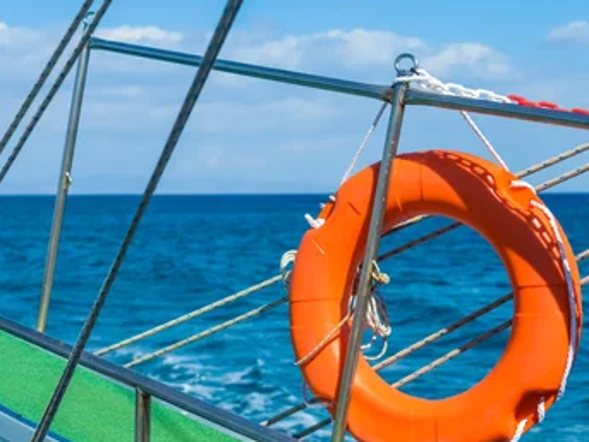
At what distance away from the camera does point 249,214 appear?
72.8 m

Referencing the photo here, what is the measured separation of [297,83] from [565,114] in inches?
29.8

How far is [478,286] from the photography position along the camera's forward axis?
19400mm

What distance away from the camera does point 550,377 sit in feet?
7.68

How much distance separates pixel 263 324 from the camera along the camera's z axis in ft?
44.2

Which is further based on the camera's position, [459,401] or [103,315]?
[103,315]

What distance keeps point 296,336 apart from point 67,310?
1320 cm

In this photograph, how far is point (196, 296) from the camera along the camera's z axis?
18502mm

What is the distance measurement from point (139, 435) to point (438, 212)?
2.92 feet

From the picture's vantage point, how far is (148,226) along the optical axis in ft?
162

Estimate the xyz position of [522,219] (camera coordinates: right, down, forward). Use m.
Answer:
(0.51, 0.00, 2.43)

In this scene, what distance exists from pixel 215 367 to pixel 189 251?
1954 cm

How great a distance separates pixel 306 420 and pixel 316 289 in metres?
6.14

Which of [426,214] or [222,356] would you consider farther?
[222,356]

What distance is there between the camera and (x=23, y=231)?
40.3m

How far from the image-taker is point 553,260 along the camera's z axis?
2.36 m

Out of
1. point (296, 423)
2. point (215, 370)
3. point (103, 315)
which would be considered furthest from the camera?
point (103, 315)

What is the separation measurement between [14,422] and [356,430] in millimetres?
827

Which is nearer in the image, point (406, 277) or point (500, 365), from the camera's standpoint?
point (500, 365)

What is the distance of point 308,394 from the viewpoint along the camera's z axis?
8.58ft

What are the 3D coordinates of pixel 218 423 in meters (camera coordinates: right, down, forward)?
(-0.13, 0.36, 1.94)

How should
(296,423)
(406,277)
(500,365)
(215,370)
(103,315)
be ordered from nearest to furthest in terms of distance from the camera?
(500,365) → (296,423) → (215,370) → (103,315) → (406,277)

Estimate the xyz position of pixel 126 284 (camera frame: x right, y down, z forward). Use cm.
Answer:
(-303, 114, 1981)
